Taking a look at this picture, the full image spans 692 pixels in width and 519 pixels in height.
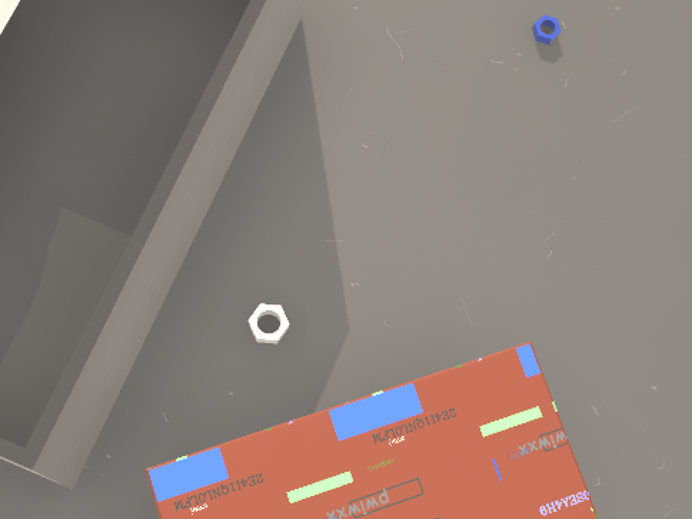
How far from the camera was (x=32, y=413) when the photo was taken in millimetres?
401

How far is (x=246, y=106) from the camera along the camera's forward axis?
16.40 inches

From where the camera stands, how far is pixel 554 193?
0.441 metres

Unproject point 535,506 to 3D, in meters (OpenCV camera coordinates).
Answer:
(0.056, 0.073, 0.338)

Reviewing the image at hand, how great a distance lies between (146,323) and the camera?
0.403 metres

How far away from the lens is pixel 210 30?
445 millimetres

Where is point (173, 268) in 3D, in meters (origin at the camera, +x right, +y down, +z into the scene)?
(-0.062, 0.003, 0.409)

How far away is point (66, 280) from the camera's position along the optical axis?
0.414m

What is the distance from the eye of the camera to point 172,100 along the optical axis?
0.436 m

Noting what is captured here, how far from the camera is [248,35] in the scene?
0.367 m

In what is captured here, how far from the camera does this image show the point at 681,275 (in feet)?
1.431

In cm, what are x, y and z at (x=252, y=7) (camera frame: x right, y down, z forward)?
(-3.0, -8.2, 37.0)
